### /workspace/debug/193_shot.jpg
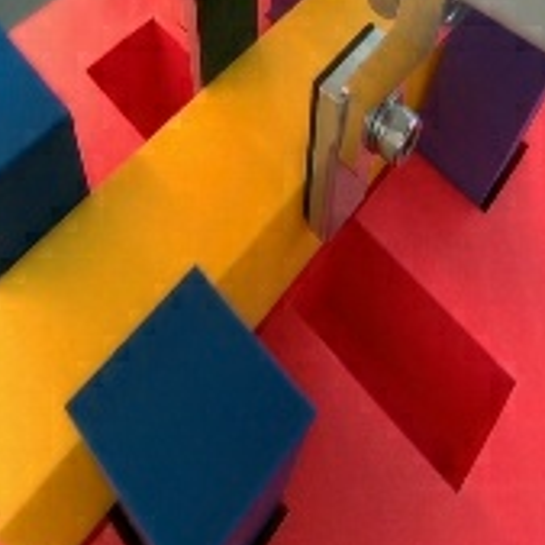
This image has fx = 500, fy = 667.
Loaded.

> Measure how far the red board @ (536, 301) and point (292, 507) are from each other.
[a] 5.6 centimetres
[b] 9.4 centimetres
b
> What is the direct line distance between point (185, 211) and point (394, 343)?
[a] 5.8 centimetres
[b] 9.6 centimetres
b
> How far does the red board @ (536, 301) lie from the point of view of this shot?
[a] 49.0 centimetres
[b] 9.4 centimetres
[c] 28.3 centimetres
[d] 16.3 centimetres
d
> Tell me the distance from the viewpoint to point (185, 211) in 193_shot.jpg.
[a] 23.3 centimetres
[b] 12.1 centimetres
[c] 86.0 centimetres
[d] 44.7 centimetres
b
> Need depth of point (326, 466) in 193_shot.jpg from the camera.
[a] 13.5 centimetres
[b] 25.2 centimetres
a
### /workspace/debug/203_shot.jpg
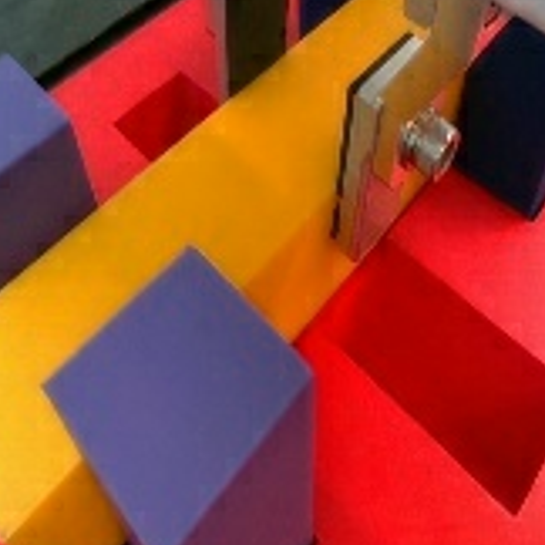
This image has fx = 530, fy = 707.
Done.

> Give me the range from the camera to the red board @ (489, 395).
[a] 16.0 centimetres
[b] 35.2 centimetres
a
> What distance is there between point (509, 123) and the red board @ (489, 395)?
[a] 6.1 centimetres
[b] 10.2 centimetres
a
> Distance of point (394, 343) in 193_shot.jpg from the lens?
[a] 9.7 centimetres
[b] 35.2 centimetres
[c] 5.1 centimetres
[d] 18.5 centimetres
d
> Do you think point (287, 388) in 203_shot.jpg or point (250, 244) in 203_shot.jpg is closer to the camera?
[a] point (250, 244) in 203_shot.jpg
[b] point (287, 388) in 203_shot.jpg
b
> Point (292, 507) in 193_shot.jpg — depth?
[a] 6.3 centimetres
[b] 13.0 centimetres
b
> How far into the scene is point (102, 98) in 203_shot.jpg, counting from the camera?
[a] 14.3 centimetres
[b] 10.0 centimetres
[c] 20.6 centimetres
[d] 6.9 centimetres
c
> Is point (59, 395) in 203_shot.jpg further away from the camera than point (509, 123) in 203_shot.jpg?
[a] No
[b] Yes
a
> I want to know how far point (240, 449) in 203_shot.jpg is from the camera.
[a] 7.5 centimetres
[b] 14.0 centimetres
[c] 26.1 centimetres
a
